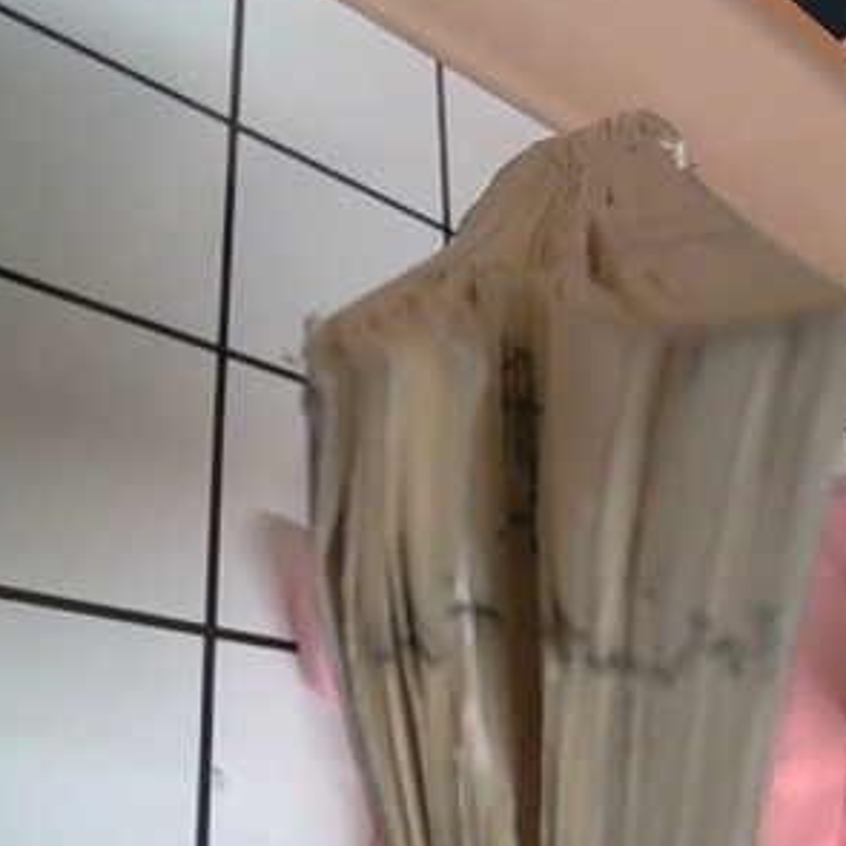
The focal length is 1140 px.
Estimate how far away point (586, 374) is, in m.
0.054
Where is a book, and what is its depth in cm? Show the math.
Position in the image: (577, 423)
Opposite edges: (324, 623), (776, 720)
Apparent size = √((776 − 324)² + (720 − 623)²) = 462 px
Real size ≈ 2.3 cm
Distance = focal length × real size / apparent size = 1140 × 2.3 / 462 = 5.7 cm
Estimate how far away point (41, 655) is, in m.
0.302
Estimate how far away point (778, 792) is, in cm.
33.9
